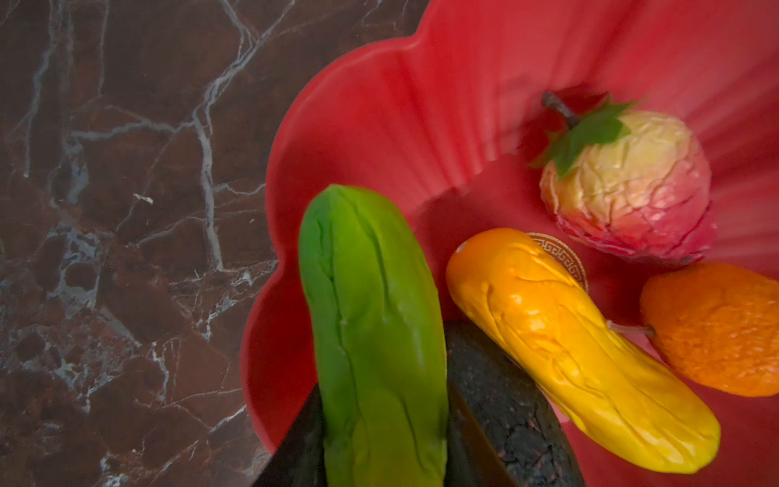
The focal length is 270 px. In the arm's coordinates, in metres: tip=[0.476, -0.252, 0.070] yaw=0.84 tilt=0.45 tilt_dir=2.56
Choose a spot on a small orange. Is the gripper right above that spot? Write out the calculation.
Small orange: at (710, 307)
Spot straight below the gripper: (385, 400)
Offset right in the image ≈ 0.118 m
Offset up in the image ≈ 0.028 m
Image right, in the arm's axes = (cos(yaw), sin(yaw)) = (cos(0.84), sin(0.84)) = (0.667, 0.745)
Image up, in the arm's axes = (-sin(yaw), cos(yaw)) = (-0.745, 0.667)
Move = offset right · image right + offset up · image up = 0.118 · (0.667, 0.745) + 0.028 · (-0.745, 0.667) = (0.058, 0.107) m
Goal = tip + move = (0.476, -0.252) + (0.058, 0.107) = (0.534, -0.145) m
Length of the move = √(0.058² + 0.107²) = 0.122 m
Lined up (within 0.02 m)? 0.122 ≥ 0.02, so no
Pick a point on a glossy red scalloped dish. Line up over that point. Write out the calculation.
Glossy red scalloped dish: at (420, 120)
Spot straight below the gripper: (385, 400)
Offset right in the image ≈ 0.013 m
Offset up in the image ≈ 0.098 m
Image right, in the arm's axes = (cos(yaw), sin(yaw)) = (cos(0.84), sin(0.84)) = (0.667, 0.745)
Image up, in the arm's axes = (-sin(yaw), cos(yaw)) = (-0.745, 0.667)
Move = offset right · image right + offset up · image up = 0.013 · (0.667, 0.745) + 0.098 · (-0.745, 0.667) = (-0.064, 0.075) m
Goal = tip + move = (0.476, -0.252) + (-0.064, 0.075) = (0.412, -0.177) m
Length of the move = √((-0.064)² + 0.075²) = 0.099 m
Lined up before the move (within 0.02 m)? 0.099 ≥ 0.02, so no
